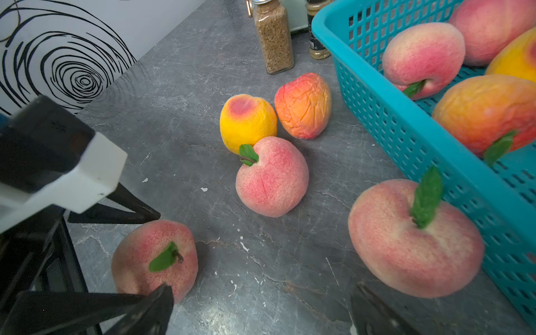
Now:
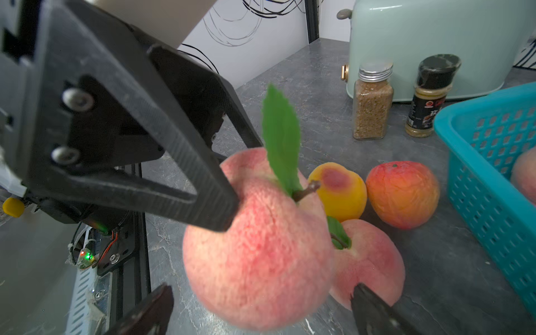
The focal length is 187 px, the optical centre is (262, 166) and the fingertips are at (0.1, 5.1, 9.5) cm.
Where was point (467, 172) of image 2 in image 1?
[348, 72]
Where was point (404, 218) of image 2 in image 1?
[307, 126]
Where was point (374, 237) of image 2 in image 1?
[274, 144]
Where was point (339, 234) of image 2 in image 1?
[248, 154]
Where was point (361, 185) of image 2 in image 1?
[267, 107]
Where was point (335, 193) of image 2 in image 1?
[242, 119]
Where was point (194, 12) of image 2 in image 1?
out of view
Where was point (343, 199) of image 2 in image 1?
[250, 123]
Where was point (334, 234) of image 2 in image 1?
[244, 155]
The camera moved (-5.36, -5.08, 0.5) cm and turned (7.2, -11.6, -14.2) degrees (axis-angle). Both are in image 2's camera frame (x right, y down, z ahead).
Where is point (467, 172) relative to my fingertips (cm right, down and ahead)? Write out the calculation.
Match in image 1: (348, 72)
Lens distortion: small, but non-square pixels can throw off triangulation
Depth ≈ 17.9 cm
Right of the camera = (x - centre x) · depth / focal length = (467 - 262) · 17.9 / 187 = 19.6 cm
Down from the camera = (y - centre y) · depth / focal length = (172 - 166) · 17.9 / 187 = 0.6 cm
Offset = (right, down, depth) - fingertips = (19.6, 0.6, 17.9) - (0.1, 5.1, 9.5) = (19.5, -4.5, 8.4) cm
Would the fingertips close on that exact spot? no
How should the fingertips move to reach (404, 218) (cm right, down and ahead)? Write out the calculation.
Match in image 1: (307, 126)
Lens distortion: small, but non-square pixels can throw off triangulation
Depth ≈ 20.5 cm
Right of the camera ≈ 15.6 cm
Down from the camera ≈ 5.3 cm
Offset = (right, down, depth) - fingertips = (15.6, 5.3, 20.5) - (0.1, 5.1, 9.5) = (15.5, 0.2, 11.0) cm
Would the fingertips close on that exact spot? no
